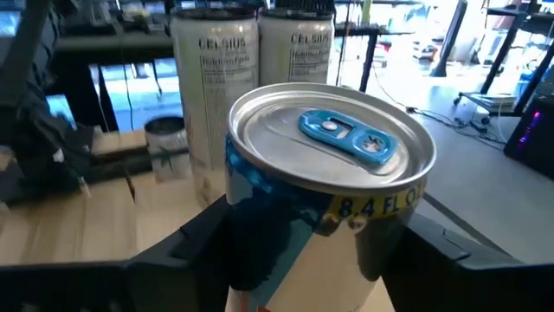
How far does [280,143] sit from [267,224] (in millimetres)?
19

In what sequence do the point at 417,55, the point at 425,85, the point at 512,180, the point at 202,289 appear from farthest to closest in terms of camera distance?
the point at 417,55, the point at 425,85, the point at 512,180, the point at 202,289

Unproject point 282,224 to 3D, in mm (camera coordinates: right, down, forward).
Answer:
(0, 15, 61)

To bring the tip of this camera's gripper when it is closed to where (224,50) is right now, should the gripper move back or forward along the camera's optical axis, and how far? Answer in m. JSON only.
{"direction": "forward", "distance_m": 0.061}

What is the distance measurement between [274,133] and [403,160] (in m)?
0.031

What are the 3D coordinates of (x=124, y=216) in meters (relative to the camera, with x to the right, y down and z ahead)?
(-0.244, 0.093, 0.430)

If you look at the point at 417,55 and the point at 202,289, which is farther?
the point at 417,55

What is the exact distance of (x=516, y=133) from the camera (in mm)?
2241

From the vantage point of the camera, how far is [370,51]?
9.558ft

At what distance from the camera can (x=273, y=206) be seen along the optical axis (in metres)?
0.060

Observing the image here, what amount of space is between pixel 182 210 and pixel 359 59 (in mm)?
3913

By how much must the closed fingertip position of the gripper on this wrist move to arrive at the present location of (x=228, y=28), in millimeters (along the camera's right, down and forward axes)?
(-42, -94, 56)

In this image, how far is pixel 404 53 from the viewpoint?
13.696ft

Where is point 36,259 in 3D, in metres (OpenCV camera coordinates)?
(-0.319, 0.135, 0.361)

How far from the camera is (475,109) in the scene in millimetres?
3058

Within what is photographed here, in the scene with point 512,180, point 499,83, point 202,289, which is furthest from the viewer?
point 499,83

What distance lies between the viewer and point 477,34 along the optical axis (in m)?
3.544

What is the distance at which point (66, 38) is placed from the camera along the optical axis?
2.439ft

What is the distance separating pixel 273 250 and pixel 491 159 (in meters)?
2.768

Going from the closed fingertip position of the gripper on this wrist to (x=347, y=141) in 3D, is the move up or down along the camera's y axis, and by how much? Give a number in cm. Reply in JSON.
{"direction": "up", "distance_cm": 2.2}

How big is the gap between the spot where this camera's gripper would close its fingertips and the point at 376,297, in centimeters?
12.3

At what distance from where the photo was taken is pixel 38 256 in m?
0.365

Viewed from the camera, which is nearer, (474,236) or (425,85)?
(474,236)

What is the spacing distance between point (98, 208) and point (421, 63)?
14.912 feet

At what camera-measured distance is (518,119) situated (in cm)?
270.0

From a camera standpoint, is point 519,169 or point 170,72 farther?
point 170,72

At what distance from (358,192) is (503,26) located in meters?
4.033
